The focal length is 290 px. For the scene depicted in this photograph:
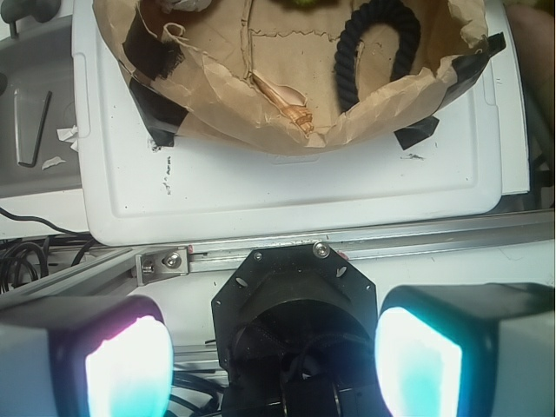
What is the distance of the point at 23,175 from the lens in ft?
0.937

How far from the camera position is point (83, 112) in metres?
0.270

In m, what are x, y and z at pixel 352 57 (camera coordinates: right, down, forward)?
(0.085, -0.149, 0.270)

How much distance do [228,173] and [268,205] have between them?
4.9 centimetres

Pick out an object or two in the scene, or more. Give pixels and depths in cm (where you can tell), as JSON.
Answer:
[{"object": "white board", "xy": [287, 192], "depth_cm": 27.4}, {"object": "blue rope", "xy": [347, 62]}, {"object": "aluminium rail", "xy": [390, 239], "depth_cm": 27.7}]

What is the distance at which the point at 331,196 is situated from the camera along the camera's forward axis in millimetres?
276

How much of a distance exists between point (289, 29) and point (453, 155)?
0.208m

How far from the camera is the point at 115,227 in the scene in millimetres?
269

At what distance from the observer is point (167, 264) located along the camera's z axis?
0.265 metres

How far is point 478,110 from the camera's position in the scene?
0.935 ft

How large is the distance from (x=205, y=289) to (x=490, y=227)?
0.973ft

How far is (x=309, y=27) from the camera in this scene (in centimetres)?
27.7

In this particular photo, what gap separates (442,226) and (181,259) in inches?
10.17

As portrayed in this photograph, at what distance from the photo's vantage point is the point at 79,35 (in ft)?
0.882

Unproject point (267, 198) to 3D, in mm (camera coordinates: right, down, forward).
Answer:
(3, -13, 273)
